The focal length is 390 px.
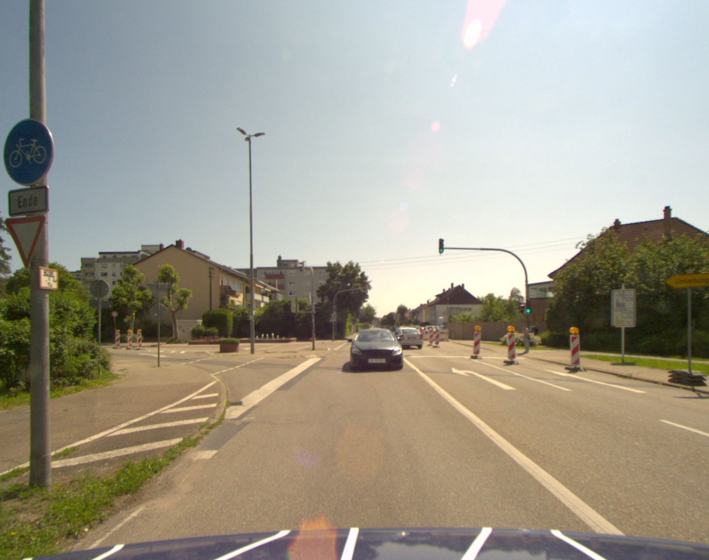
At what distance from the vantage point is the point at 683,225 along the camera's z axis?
1414 inches

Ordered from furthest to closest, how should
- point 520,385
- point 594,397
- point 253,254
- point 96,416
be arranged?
point 253,254, point 520,385, point 594,397, point 96,416

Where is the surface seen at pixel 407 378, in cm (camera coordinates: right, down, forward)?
(168, 311, 1203)

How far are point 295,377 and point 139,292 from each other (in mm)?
39625

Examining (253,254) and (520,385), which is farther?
(253,254)

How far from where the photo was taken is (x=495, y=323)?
41.4 m

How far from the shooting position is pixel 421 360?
1833 centimetres

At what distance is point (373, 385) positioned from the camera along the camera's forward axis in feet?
35.9

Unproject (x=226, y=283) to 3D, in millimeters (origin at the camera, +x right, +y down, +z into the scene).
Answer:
(-17722, 689, 54829)

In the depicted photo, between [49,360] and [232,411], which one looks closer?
[232,411]

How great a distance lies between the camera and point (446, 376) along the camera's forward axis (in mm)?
12348

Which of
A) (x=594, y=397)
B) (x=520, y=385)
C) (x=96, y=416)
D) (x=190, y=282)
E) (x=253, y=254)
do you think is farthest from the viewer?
(x=190, y=282)

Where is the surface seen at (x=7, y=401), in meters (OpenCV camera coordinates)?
(-7.56, 2.64, 8.25)

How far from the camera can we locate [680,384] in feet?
32.8

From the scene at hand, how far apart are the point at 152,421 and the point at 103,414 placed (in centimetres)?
139

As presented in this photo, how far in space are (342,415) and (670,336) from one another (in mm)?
23908

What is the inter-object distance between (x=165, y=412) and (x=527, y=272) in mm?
21404

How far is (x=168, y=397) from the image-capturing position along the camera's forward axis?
9259 millimetres

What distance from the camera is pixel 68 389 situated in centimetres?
998

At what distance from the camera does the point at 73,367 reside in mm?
9549

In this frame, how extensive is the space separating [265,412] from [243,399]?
1.75 metres

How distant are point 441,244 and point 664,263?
14.8 meters

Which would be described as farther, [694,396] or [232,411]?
[694,396]
